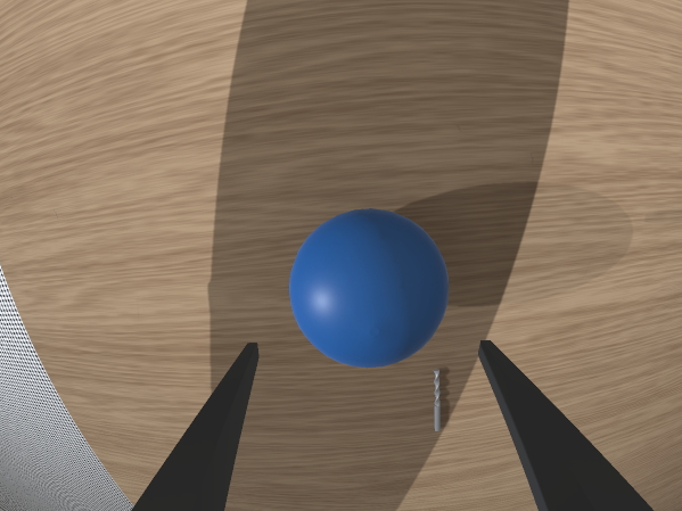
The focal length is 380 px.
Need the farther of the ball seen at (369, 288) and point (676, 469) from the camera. I'd go with point (676, 469).
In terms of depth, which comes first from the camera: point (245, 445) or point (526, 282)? Point (526, 282) is the nearer one.
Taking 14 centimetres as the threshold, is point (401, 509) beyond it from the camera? Yes
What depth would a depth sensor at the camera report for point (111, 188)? About 17.8 centimetres from the camera.
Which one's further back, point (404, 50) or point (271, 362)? That's point (271, 362).
